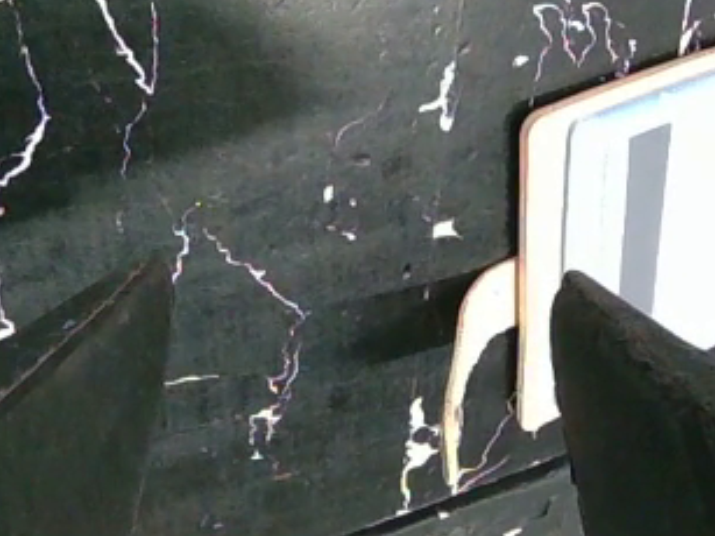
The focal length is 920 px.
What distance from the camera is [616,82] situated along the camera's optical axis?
206mm

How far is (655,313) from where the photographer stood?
0.256m

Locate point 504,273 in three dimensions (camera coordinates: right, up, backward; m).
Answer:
(0.036, -0.001, -0.227)

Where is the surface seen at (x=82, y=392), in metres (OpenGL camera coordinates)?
(-0.032, -0.014, -0.109)

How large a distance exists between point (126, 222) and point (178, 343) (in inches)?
1.34

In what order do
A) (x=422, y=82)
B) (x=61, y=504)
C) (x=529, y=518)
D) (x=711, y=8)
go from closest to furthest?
(x=61, y=504) → (x=422, y=82) → (x=711, y=8) → (x=529, y=518)

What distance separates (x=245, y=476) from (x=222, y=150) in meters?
0.092

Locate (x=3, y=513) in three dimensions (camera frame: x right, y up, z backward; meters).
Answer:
(-0.033, -0.022, -0.087)

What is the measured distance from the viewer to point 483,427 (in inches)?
10.35

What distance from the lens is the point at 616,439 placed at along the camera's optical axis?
0.364ft

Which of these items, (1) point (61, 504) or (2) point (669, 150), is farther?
(2) point (669, 150)

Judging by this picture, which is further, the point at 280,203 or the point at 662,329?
the point at 280,203

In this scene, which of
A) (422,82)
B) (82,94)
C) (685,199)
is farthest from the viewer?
(685,199)

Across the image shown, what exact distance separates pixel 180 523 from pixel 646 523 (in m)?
0.152

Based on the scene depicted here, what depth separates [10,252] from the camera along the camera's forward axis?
0.167 meters

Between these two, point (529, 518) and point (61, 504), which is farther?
point (529, 518)

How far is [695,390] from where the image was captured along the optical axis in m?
0.094

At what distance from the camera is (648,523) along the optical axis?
100 millimetres

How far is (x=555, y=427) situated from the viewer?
0.920 ft

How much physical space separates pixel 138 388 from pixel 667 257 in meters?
0.158

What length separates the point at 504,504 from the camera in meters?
0.296

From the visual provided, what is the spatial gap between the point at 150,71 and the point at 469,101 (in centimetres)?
7.0

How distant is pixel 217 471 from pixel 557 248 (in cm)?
9.8
